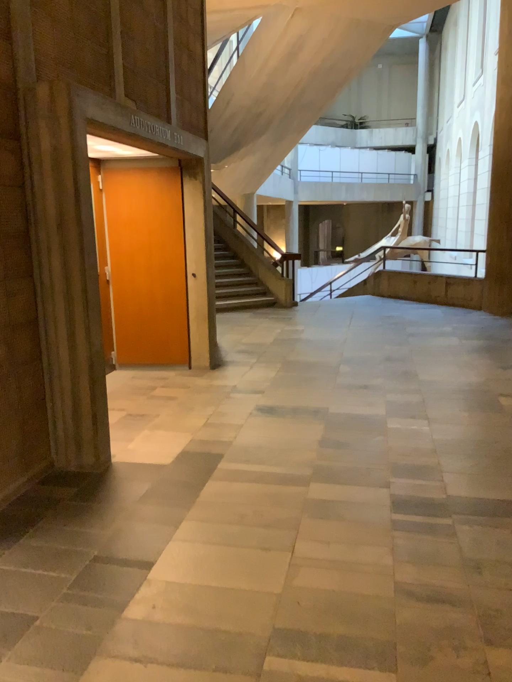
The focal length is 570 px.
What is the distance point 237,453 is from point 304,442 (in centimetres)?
47

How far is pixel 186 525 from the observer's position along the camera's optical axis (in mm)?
2855

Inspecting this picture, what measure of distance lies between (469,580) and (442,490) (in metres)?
0.79

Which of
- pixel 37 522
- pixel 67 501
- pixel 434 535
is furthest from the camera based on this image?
pixel 67 501

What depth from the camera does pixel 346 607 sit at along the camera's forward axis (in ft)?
7.29

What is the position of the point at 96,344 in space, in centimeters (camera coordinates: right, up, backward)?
(-97, -6, -347)

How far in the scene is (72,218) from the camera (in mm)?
3242

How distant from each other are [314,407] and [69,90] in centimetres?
278

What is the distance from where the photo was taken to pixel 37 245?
3.21 metres

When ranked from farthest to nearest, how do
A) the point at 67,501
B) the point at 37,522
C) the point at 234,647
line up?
the point at 67,501 > the point at 37,522 > the point at 234,647

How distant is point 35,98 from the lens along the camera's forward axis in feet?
10.0

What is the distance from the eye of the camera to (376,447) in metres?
3.72

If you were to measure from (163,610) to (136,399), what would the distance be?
8.90 feet

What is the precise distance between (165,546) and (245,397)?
2165 millimetres

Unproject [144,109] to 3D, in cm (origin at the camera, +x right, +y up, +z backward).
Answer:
(-94, 191, -484)

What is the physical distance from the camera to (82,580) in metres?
2.42

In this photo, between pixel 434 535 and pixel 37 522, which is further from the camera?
pixel 37 522

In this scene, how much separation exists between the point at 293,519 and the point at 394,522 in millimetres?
503

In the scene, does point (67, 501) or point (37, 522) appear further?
point (67, 501)

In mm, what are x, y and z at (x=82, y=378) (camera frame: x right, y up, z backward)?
(-1042, -271, -3445)

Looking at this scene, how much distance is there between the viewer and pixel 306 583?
238cm

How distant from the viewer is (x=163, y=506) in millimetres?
3045
